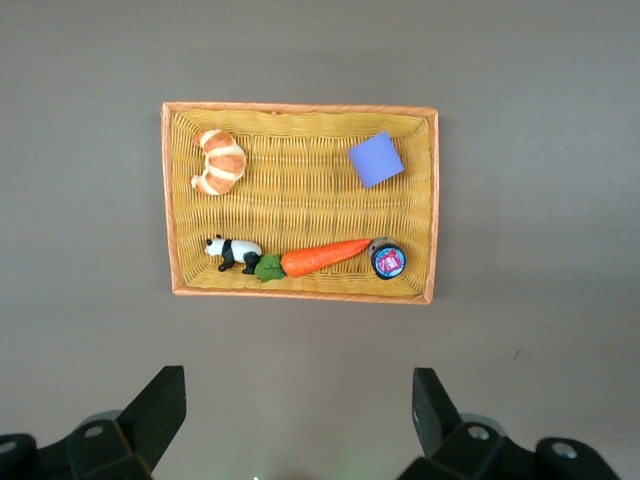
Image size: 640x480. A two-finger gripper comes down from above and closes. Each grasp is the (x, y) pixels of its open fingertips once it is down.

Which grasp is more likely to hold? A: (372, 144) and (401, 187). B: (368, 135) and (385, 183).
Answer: B

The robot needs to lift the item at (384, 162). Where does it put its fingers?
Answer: [[348, 174], [399, 148]]

